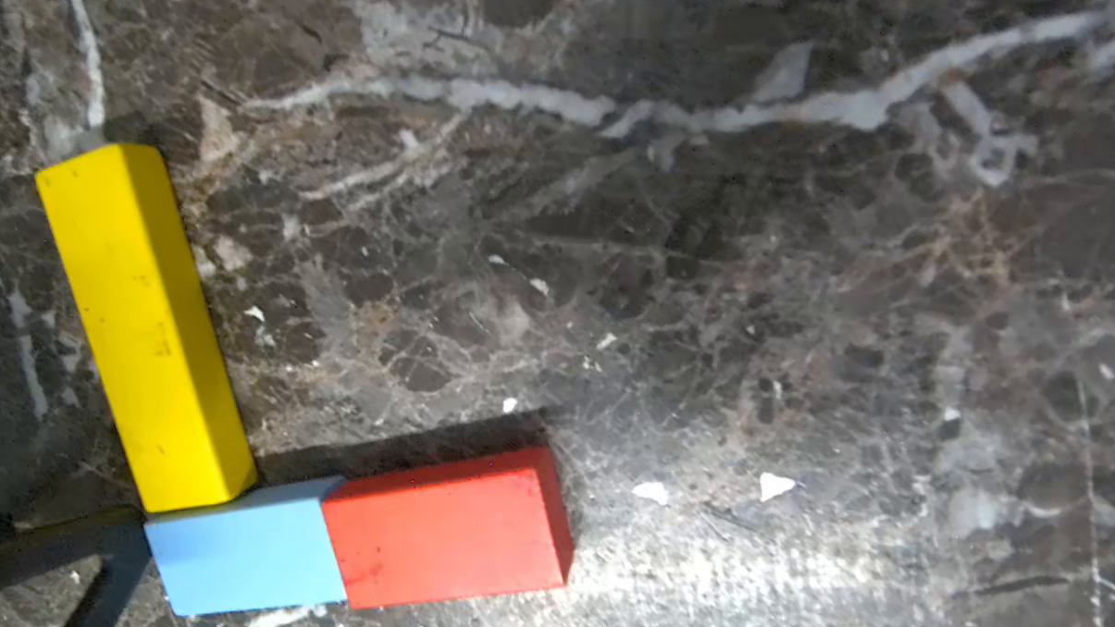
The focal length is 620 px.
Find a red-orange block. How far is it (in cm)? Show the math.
Location: (454, 531)
Edge pixels: (336, 555), (565, 513)
Size in pixels = sqrt((565 - 336)^2 + (555 - 513)^2) = 233 px
Physical size: about 6.0 cm
Depth = focal length * physical size / size in pixels = 620 * 6.0 / 233 = 16.0 cm
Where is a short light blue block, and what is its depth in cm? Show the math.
Location: (245, 554)
Edge pixels: (244, 496), (255, 609)
Size in pixels = sqrt((255 - 244)^2 + (609 - 496)^2) = 114 px
Physical size: about 3.1 cm
Depth = focal length * physical size / size in pixels = 620 * 3.1 / 114 = 16.9 cm
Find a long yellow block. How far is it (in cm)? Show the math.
Location: (109, 196)
Edge pixels: (92, 348), (207, 310)
Size in pixels = sqrt((207 - 92)^2 + (348 - 310)^2) = 121 px
Physical size: about 3.2 cm
Depth = focal length * physical size / size in pixels = 620 * 3.2 / 121 = 16.4 cm
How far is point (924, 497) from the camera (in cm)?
13.5
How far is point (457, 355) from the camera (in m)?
0.16
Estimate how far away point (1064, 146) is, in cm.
11.5
